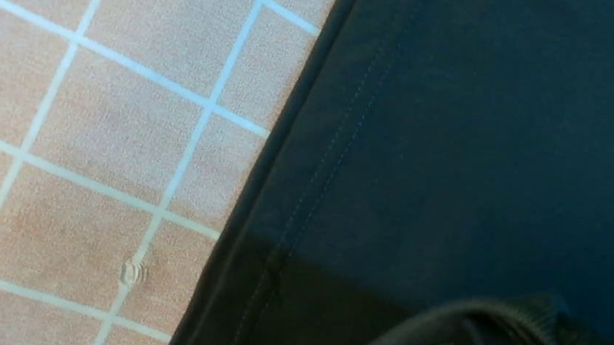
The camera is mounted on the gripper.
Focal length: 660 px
The estimated depth of pixel 32,93 from the camera is 20.0 centimetres.
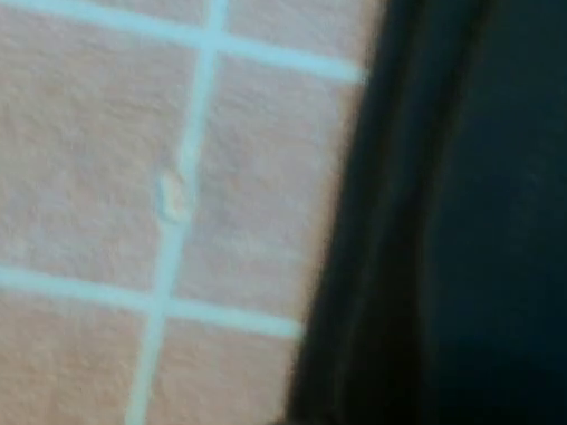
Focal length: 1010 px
The estimated depth of pixel 50,322 from the camera is 14.3 centimetres.
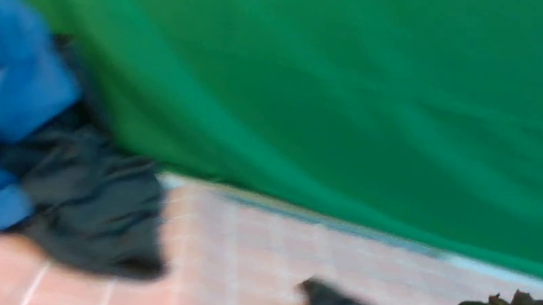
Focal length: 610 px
The estimated depth of pixel 109,286 from the camera is 44.0 centimetres.
